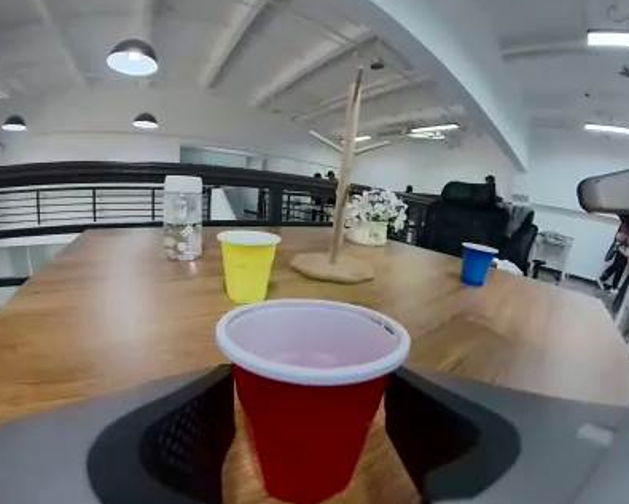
I want to know how far the spot at pixel (110, 366) is from the camera. Use centimetres.
Somewhere near 13.8cm.
I want to know how far the spot at pixel (524, 329) is from the camera. Use centimetres.
Somewhere near 26.0cm.
I want to know how far the spot at pixel (459, 227) is from the camera. Use centimetres.
Somewhere near 128.2cm.
I want to know how far the spot at pixel (252, 63) is from the camera. Use centimetres.
Somewhere near 425.9cm.
